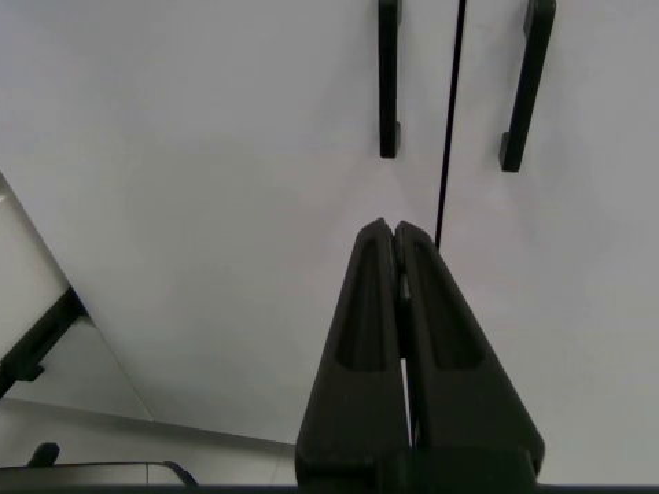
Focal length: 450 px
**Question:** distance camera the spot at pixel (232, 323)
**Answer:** 48.9 cm.

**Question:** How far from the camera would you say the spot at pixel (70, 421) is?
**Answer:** 75.9 cm.

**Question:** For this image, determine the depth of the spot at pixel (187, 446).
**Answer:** 69.9 cm.

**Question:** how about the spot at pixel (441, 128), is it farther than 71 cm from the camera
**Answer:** No.

